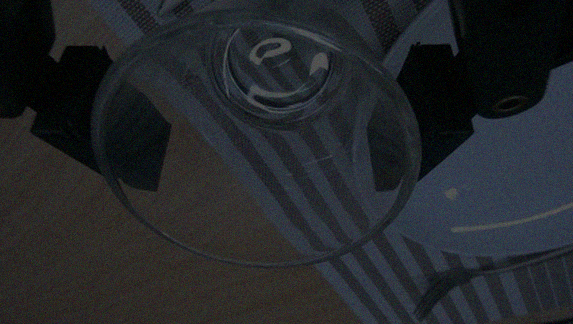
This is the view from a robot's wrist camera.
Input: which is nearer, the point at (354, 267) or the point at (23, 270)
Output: the point at (354, 267)
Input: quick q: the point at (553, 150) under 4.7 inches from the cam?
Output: no
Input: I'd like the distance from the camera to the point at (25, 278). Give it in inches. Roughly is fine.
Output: 13 inches
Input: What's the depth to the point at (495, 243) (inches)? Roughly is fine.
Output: 9 inches
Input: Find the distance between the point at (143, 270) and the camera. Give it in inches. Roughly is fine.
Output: 12 inches
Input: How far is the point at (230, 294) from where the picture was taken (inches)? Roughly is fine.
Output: 12 inches
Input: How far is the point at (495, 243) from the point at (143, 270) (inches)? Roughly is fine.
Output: 13 inches
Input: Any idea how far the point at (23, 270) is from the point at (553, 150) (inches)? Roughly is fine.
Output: 19 inches
